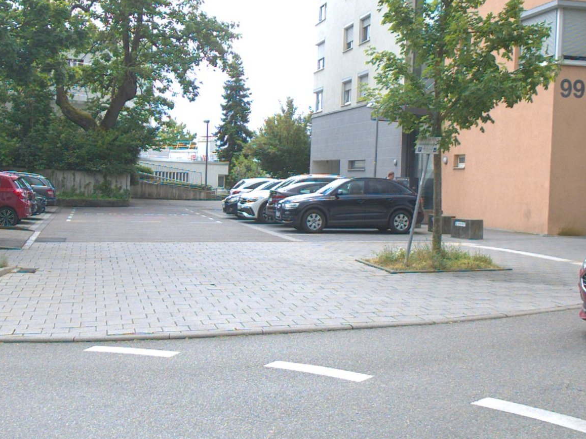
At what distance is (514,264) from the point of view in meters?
15.1

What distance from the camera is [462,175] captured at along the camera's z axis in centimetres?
2937

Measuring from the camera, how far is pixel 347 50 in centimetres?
4269

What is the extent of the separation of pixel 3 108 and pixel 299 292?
107ft

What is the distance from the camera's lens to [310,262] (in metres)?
15.3

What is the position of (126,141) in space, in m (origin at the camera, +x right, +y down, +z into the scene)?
(-7.98, -3.55, 38.71)

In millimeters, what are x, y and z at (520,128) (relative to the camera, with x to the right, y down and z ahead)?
(6977, -2678, 25565)

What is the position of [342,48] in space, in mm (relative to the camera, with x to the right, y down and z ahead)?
(2655, -8713, 43656)

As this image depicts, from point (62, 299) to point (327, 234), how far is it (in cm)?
1244

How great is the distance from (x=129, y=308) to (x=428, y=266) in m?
5.77

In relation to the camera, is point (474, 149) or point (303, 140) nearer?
point (474, 149)

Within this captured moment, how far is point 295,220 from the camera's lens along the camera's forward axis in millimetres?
23449

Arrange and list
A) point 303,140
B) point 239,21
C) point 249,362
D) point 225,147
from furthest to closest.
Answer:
point 225,147
point 303,140
point 239,21
point 249,362

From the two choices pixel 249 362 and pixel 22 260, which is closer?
pixel 249 362

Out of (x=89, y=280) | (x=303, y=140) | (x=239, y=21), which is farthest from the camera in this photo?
(x=303, y=140)

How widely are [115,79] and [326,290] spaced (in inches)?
1251

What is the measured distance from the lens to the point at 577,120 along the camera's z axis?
2406cm

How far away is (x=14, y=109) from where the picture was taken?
40379mm

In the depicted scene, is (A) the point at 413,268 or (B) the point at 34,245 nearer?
(A) the point at 413,268

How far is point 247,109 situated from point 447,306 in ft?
201

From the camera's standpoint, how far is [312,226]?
23.5 meters

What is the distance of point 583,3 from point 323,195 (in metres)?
9.16

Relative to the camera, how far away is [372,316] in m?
9.71
